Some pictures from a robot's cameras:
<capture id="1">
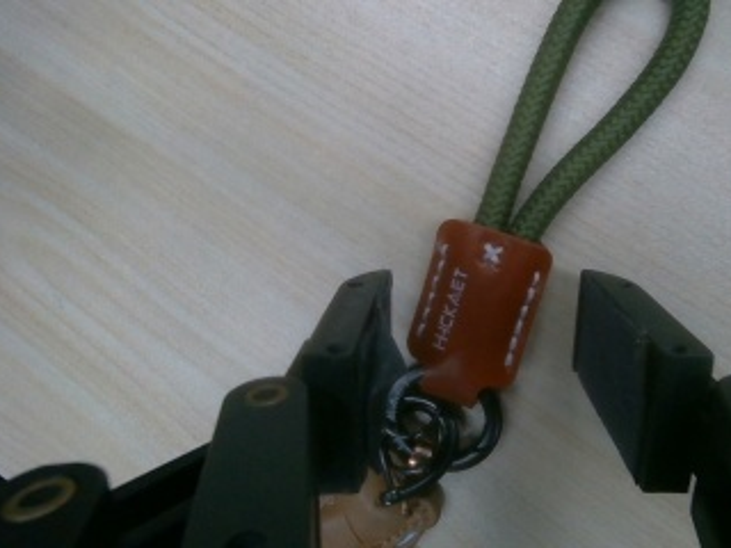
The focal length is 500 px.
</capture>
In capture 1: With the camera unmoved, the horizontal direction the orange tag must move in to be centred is left.
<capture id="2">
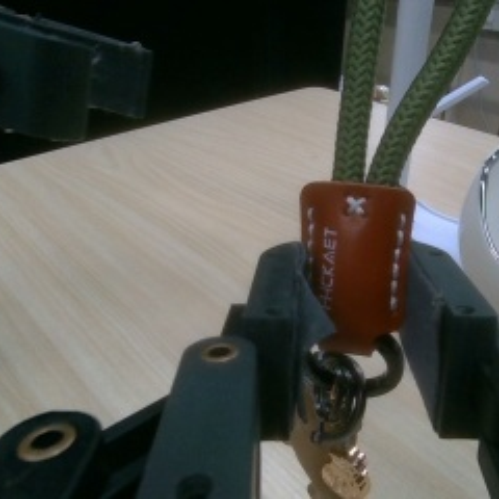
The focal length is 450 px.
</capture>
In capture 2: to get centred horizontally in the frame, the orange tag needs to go left.
